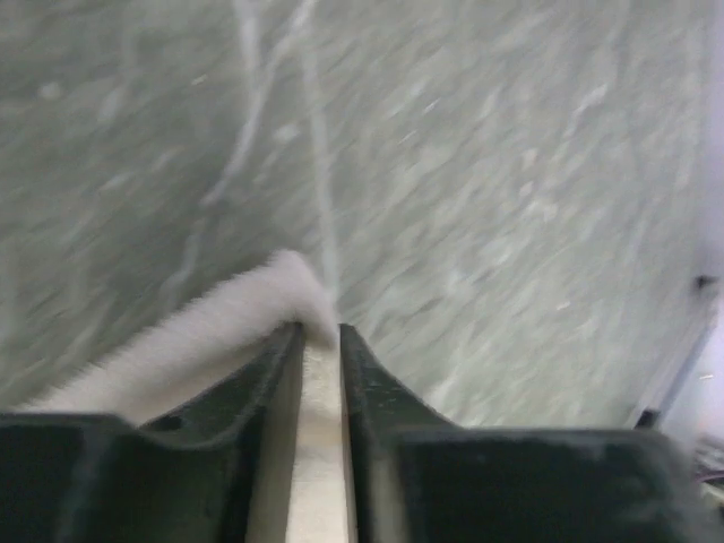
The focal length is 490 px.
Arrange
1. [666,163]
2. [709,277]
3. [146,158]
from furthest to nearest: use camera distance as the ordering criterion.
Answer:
1. [709,277]
2. [666,163]
3. [146,158]

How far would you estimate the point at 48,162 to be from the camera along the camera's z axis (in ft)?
0.339

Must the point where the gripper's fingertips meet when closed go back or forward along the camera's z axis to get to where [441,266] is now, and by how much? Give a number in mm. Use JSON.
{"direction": "forward", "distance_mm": 61}

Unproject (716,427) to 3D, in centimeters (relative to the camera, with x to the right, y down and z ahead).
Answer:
(47.3, 20.8, 66.6)

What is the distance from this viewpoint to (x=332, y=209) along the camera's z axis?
0.162 m

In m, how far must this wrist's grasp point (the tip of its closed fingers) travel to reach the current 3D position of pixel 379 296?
0.043

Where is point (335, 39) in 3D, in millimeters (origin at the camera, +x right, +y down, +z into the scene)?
(-8, -71, 149)

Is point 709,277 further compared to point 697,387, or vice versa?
point 697,387

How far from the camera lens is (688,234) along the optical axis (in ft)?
1.520

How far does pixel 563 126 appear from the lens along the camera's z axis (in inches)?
10.14

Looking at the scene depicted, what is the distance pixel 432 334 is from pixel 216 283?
10.9 centimetres

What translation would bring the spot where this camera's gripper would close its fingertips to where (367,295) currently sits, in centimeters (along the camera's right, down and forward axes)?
(1.5, -0.9, 3.3)

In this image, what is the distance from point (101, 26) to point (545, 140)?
208 mm

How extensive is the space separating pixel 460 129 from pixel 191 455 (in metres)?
0.182

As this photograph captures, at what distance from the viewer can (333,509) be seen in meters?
0.187

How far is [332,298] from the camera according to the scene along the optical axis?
0.170 metres

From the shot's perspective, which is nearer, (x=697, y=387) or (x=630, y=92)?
(x=630, y=92)

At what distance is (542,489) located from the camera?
0.032m

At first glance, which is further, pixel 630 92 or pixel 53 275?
pixel 630 92

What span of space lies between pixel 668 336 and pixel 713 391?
0.244m

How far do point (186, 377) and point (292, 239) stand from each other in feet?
0.170

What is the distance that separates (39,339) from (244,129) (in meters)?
0.074

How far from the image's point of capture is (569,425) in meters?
0.358

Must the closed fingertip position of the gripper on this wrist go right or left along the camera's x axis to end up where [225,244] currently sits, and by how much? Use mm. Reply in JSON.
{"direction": "left", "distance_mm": 26}

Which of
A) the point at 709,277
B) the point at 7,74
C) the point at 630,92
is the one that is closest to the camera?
the point at 7,74

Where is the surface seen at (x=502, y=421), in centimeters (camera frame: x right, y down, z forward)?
(8.0, 8.6, 28.1)

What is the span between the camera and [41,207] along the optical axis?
0.341ft
